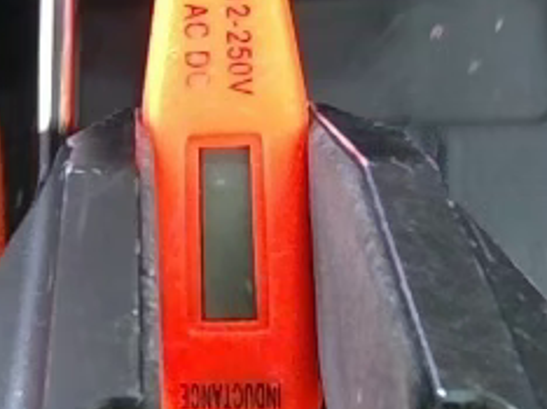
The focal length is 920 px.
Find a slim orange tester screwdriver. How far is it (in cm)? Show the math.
Location: (225, 118)
Endpoints: (143, 108), (307, 102)
Apparent size = √((307 - 143)² + (108 - 102)²) = 164 px
Real size ≈ 1.7 cm
Distance from the camera = focal length · real size / apparent size = 920 · 1.7 / 164 = 9.5 cm
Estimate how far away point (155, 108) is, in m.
0.092
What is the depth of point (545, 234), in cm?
11.0
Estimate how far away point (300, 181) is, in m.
0.090
